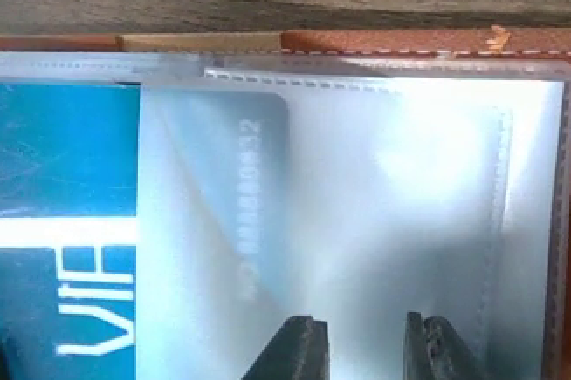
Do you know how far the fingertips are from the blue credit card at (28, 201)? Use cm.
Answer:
5.6cm
